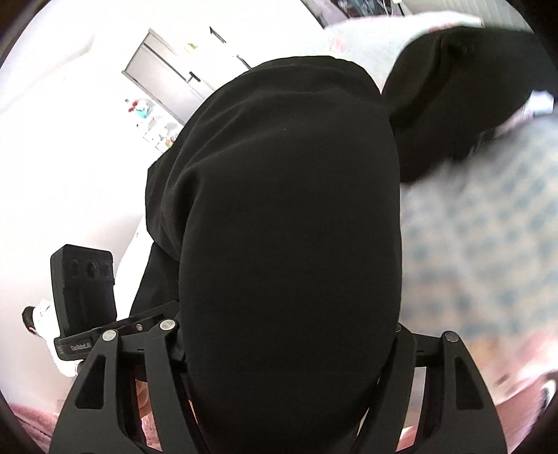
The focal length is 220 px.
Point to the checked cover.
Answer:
(481,244)

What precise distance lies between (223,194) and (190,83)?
125.76 inches

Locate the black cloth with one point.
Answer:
(460, 98)

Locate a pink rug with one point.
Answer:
(28, 419)

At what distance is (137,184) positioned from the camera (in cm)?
233.7

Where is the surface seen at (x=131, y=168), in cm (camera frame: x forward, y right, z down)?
(227.6, -197.2, -83.6)

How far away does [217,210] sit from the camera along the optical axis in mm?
70

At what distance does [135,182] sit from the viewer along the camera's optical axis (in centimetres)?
231.3

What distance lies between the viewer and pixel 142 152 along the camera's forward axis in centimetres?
241.6

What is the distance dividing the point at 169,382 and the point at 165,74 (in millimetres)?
3430

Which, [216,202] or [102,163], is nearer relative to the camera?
[216,202]

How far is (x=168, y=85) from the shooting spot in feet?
7.474

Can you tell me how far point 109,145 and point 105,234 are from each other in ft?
3.907

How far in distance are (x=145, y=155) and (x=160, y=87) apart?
1.092 m

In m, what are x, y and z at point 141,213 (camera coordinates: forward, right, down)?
(2.340, -1.774, -0.224)

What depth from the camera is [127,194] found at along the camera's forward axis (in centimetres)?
222.3

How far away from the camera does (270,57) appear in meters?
1.597

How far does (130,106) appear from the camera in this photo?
222.0 centimetres
